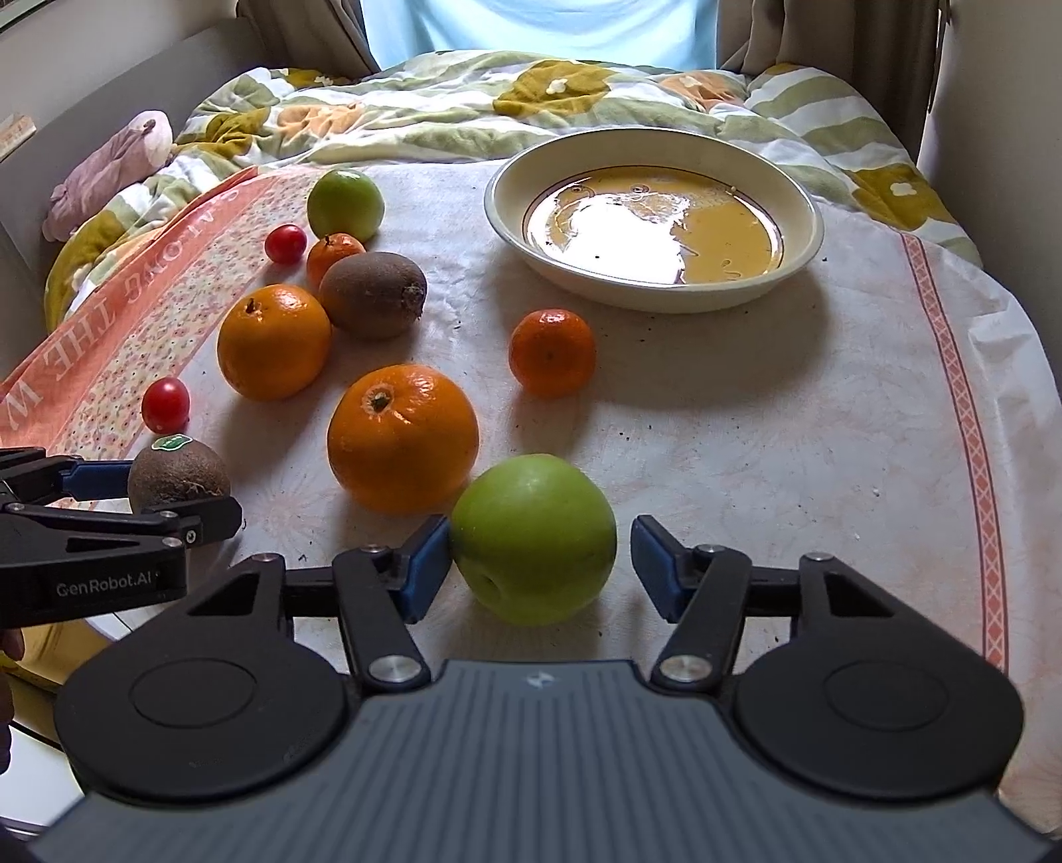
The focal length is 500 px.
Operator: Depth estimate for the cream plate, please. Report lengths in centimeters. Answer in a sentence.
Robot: It's 28.9 centimetres away.
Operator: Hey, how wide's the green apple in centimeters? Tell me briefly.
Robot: 4.3 centimetres wide.
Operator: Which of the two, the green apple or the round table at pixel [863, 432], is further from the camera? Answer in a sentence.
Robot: It's the round table.
